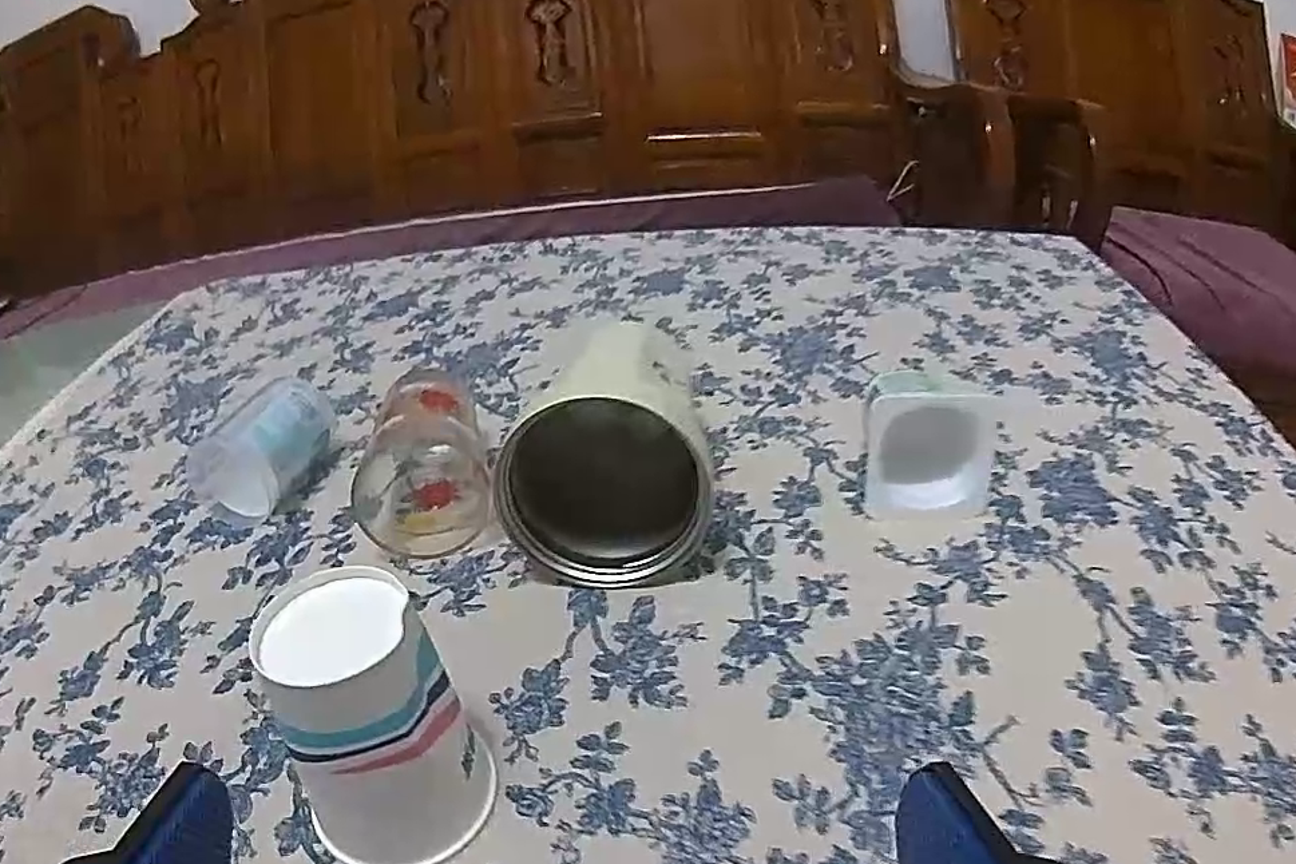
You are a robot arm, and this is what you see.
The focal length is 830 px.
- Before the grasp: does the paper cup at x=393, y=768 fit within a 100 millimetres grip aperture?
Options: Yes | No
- Yes
